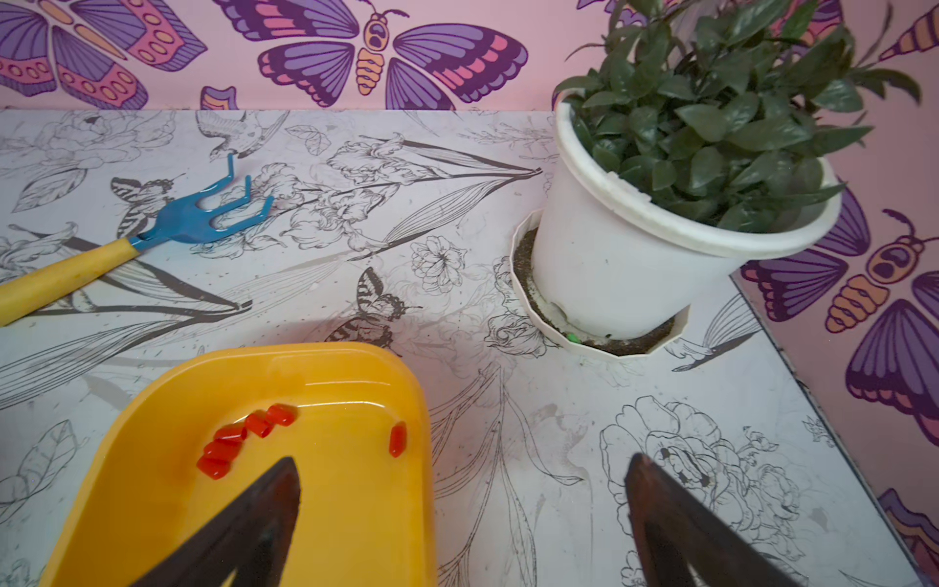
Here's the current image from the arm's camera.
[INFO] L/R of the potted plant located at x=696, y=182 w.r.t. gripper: Right
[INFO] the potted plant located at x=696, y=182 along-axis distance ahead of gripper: 11 cm
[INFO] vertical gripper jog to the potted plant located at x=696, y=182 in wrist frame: Up 6 cm
